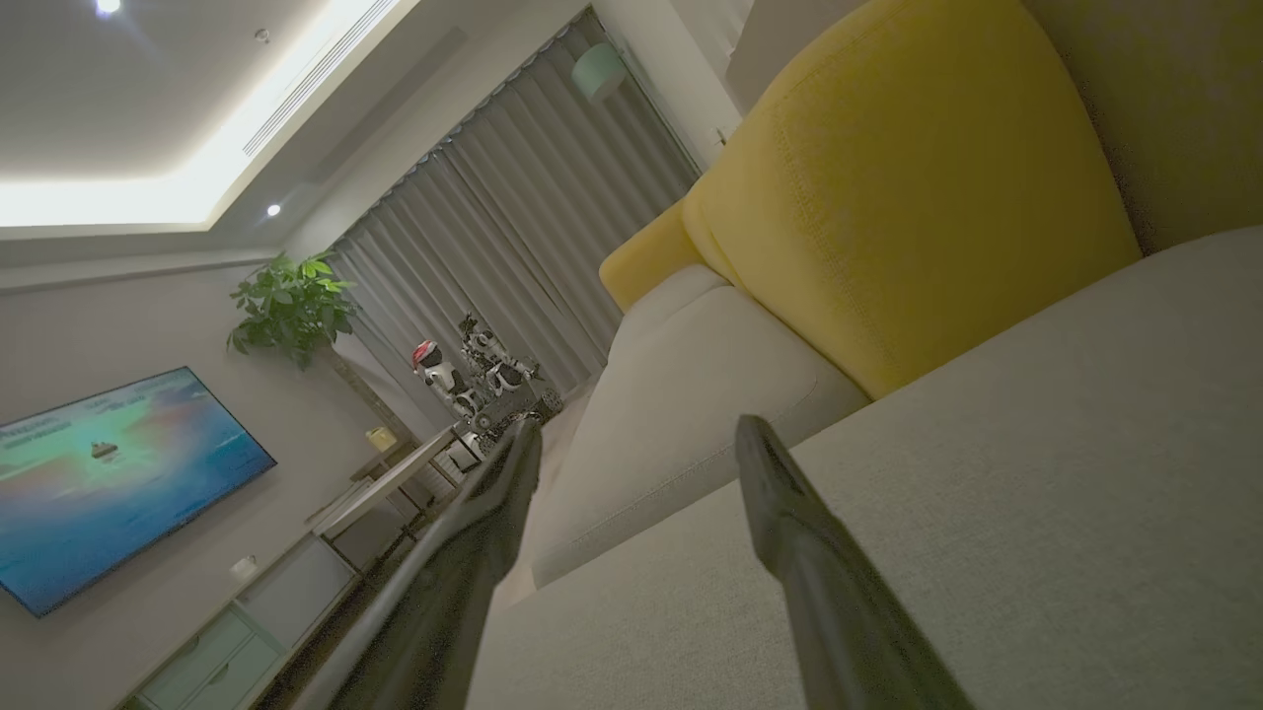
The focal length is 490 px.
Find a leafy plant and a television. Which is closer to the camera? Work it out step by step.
Leafy plant: at (291, 299), depth ~ 312.4 cm
Television: at (120, 461), depth ~ 204.3 cm
Compare the depths: 204.3 < 312.4
Answer: television
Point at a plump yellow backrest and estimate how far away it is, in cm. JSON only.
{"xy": [905, 205], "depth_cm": 48.5}
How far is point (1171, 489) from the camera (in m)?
0.213
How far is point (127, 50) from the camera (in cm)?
193.9
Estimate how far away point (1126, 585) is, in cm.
19.6
